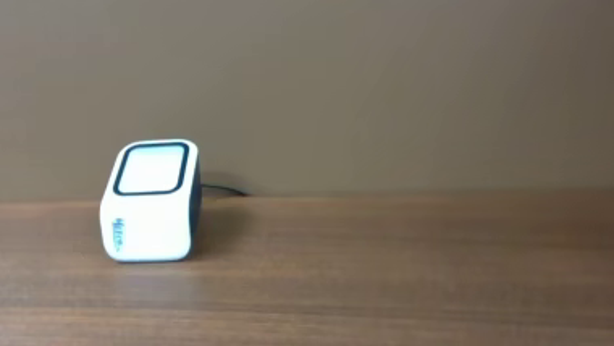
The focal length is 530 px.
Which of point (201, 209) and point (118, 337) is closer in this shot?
point (118, 337)

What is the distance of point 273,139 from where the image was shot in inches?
24.12

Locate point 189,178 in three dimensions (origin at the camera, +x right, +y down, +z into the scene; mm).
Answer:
(-118, 6, 517)

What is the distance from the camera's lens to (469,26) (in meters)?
0.559

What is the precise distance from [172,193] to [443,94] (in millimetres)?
305

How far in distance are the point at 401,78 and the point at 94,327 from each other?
0.395 metres

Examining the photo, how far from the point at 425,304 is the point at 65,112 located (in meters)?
0.460

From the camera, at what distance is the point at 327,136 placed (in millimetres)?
610

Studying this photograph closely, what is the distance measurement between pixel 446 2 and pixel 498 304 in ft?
0.977

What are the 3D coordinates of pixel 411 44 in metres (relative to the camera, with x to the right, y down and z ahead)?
(0.104, -0.131, 0.568)

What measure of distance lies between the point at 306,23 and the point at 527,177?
11.79 inches

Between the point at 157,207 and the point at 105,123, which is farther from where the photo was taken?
the point at 105,123

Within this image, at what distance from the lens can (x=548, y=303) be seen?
42.7 cm

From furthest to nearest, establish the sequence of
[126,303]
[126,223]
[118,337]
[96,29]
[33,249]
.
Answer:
[96,29] → [33,249] → [126,223] → [126,303] → [118,337]

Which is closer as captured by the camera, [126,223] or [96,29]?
[126,223]

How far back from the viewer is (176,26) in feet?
1.856

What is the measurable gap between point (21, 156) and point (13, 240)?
0.130 metres

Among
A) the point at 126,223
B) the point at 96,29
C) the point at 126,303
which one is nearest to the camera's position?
the point at 126,303

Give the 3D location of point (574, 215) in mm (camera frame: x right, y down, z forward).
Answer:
(266, 45, 563)

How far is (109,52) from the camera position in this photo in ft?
1.897

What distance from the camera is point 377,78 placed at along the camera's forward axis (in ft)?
1.910

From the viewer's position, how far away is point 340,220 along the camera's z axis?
0.572 metres

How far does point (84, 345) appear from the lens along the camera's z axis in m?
0.384
